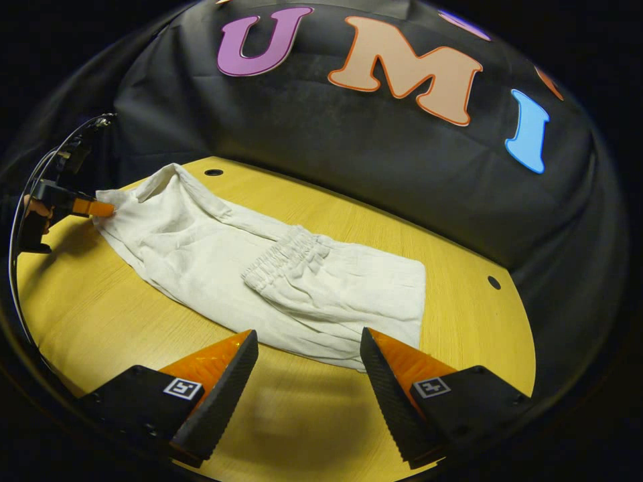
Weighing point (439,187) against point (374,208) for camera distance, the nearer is point (439,187).
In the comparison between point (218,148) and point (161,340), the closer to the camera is point (161,340).
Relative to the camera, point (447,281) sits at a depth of 16 inches.
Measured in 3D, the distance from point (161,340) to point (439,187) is 26 inches.
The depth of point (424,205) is 22 inches.
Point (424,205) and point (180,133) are 32 inches apart.
